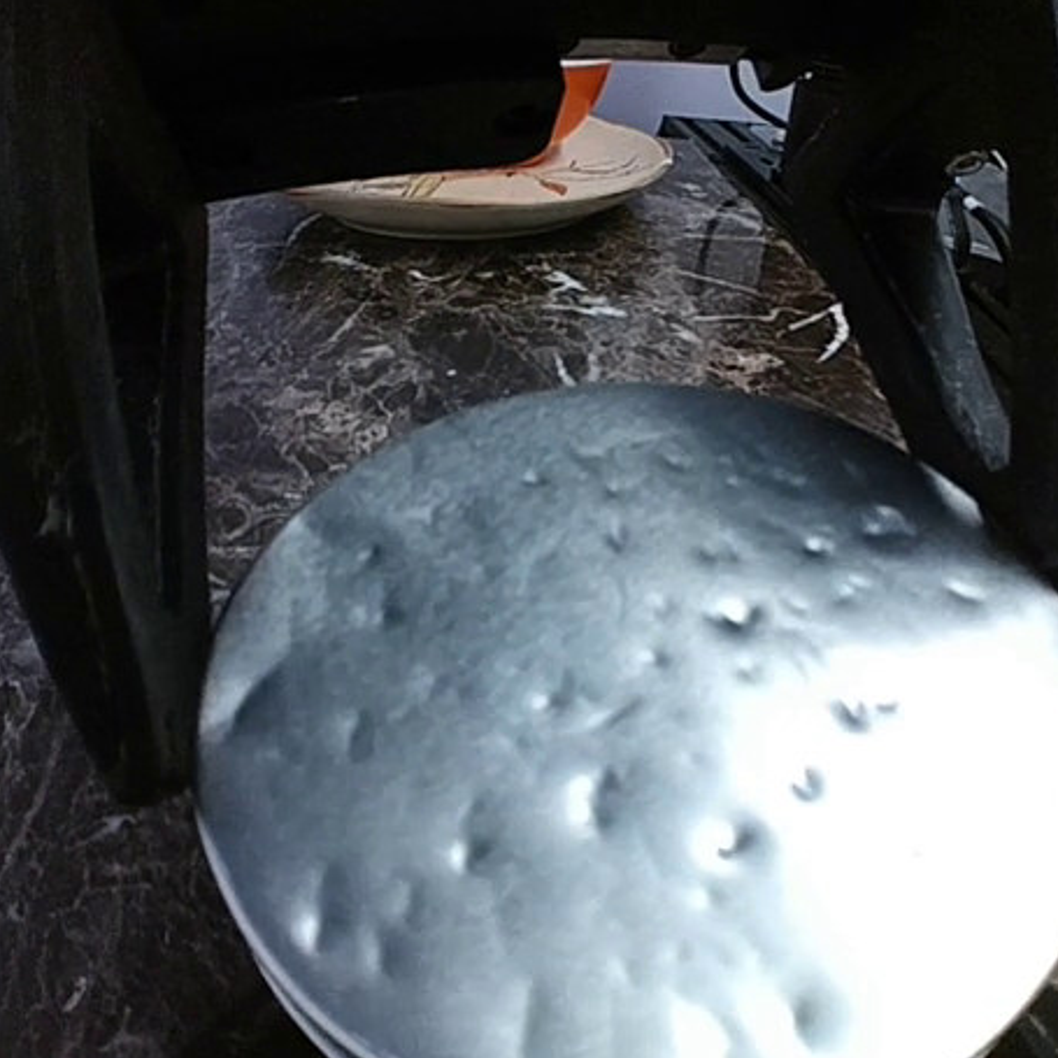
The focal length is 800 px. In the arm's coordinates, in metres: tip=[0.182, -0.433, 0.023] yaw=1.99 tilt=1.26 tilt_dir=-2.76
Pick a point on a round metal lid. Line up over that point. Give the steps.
Round metal lid: at (647, 721)
Spot straight below the gripper: (643, 973)
Error right in the image ≈ -0.005 m
Error up in the image ≈ 0.003 m
Image right, in the arm's axes = (cos(yaw), sin(yaw)) = (cos(1.99), sin(1.99)) = (-0.407, 0.913)
Image up, in the arm's axes = (-sin(yaw), cos(yaw)) = (-0.913, -0.407)
Move = error right × image right + error up × image up = -0.005 × (-0.407, 0.913) + 0.003 × (-0.913, -0.407) = (-0.001, -0.006) m
New position = tip + move = (0.182, -0.433) + (-0.001, -0.006) = (0.181, -0.439) m
Length of the move = √((-0.001)² + (-0.006)²) = 0.006 m
Lined up to begin with (within 0.02 m)? 0.006 < 0.02, so yes
